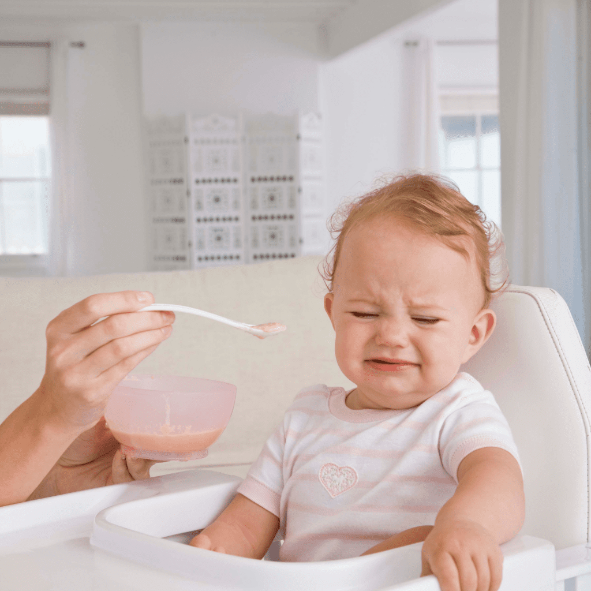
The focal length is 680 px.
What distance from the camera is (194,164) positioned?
6.03 m

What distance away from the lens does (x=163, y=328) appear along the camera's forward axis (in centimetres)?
73

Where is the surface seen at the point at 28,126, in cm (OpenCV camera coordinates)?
(-249, -157, 632)

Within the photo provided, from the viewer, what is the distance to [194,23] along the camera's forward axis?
617cm

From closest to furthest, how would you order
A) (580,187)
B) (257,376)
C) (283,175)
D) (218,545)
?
(218,545)
(257,376)
(580,187)
(283,175)

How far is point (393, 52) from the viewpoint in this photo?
6.59m

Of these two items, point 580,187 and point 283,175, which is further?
point 283,175

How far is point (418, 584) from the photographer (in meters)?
0.53

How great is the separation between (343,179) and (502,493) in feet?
19.8

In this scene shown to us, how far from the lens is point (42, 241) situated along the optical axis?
6445 mm

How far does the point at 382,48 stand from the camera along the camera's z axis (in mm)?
6574

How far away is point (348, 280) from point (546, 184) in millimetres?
2809

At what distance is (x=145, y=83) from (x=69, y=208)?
1.34 metres

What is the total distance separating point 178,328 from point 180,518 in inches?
35.1

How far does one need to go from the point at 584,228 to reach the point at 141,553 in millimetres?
3238

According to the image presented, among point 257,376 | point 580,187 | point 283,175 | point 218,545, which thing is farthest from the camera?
point 283,175

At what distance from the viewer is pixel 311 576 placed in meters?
0.57

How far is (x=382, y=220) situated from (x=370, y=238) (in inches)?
1.2

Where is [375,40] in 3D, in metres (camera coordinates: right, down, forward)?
(0.63, -2.02, 5.37)

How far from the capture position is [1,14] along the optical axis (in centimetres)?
579

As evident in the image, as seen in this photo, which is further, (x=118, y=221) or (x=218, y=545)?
(x=118, y=221)

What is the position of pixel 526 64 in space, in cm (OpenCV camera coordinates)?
(118, -118, 348)
